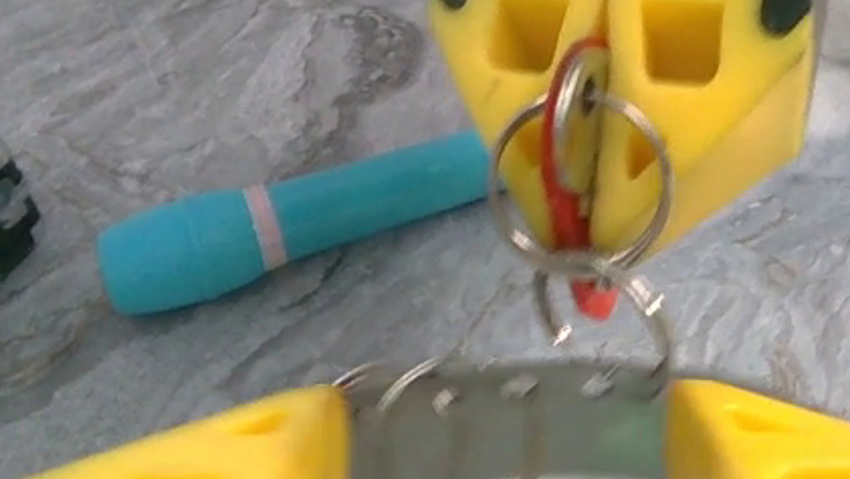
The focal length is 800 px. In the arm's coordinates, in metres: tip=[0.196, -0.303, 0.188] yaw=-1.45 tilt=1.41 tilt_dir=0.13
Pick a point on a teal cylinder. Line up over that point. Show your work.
Teal cylinder: pixel (309, 221)
Going straight down, the gripper lands: below the image
Offset right in the image ~ -0.093 m
Offset up in the image ~ 0.199 m
Image right, in the arm's axes = (cos(yaw), sin(yaw)) = (cos(-1.45), sin(-1.45)) = (0.121, -0.993)
Image up, in the arm's axes = (-sin(yaw), cos(yaw)) = (0.993, 0.121)
Move = offset right * image right + offset up * image up = -0.093 * (0.121, -0.993) + 0.199 * (0.993, 0.121) = (0.186, 0.116) m
Goal = tip + move = (0.196, -0.303) + (0.186, 0.116) = (0.382, -0.187) m
Distance to move = sqrt(0.186**2 + 0.116**2) = 0.219 m
Lined up to begin with (within 0.02 m)? 0.219 >= 0.02, so no
